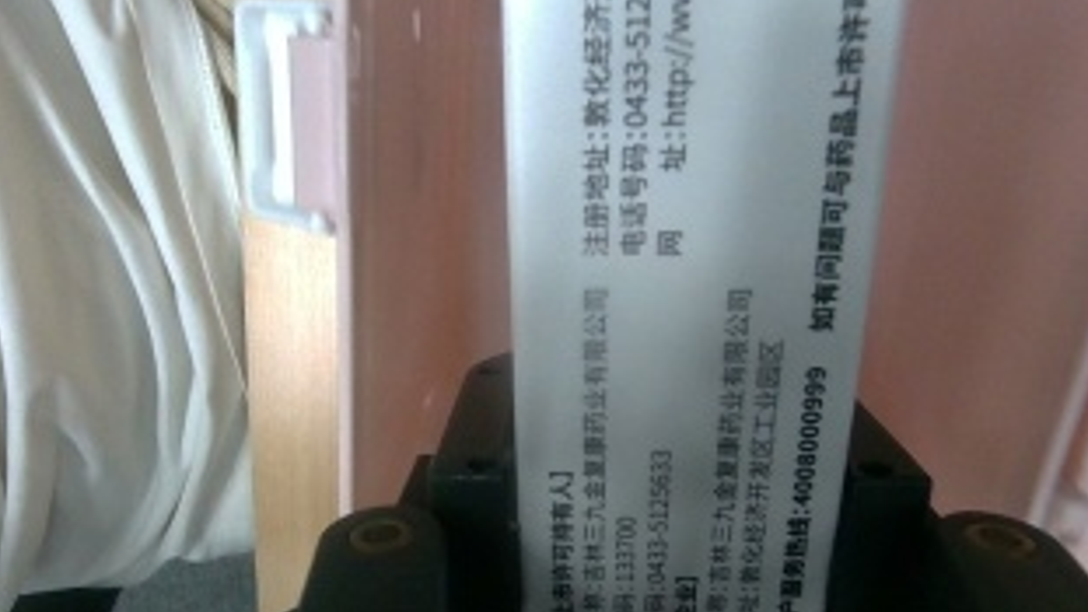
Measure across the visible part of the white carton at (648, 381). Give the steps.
Actual size ≈ 3.0 cm
Endpoints: (516, 381), (855, 381)
Size in pixels = 855 - 516 = 339 px
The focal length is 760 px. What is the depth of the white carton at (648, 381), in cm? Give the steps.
Distance from the camera = focal length · actual size / size in pixels = 760 · 3.0 / 339 = 6.7 cm
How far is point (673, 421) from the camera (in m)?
0.069
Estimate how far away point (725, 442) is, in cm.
6.9
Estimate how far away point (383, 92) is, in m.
0.158
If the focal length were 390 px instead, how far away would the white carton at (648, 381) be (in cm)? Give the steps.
Distance from the camera = focal length · actual size / size in pixels = 390 · 3.0 / 339 = 3.5 cm
